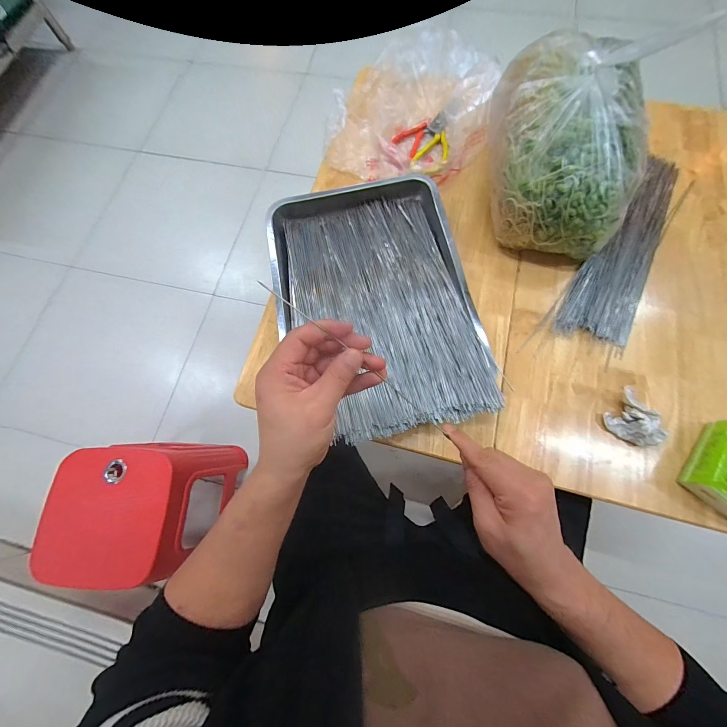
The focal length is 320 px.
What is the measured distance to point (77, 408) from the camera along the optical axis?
3.518 ft

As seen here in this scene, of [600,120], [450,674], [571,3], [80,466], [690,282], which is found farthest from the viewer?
[571,3]

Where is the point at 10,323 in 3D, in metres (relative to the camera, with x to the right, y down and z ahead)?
(-1.227, -0.138, 1.109)

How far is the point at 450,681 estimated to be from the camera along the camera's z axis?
0.221 metres

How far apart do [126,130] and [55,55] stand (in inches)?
20.00

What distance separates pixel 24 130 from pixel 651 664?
2344 mm

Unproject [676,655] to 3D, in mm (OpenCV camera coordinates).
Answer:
(277, 258, 282)

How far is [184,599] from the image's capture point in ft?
0.916

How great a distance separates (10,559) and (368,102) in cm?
140.9

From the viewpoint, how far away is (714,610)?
2.759 feet

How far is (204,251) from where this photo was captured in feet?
3.807

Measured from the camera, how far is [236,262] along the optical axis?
1142 mm

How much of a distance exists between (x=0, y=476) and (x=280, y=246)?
50.64 inches

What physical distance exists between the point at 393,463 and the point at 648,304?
68.2cm

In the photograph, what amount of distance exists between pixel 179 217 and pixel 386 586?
1.345m

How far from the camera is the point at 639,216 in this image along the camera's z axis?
1.752ft

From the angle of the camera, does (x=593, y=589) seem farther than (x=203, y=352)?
No

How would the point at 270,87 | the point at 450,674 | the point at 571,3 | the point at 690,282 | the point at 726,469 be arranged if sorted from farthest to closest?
the point at 571,3 → the point at 270,87 → the point at 690,282 → the point at 726,469 → the point at 450,674

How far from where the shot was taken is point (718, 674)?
82.4 centimetres

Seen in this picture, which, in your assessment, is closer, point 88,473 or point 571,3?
point 88,473

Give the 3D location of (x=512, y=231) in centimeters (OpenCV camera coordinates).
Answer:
(22.8, -20.2, 49.0)

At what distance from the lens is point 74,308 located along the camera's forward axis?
1.122 metres
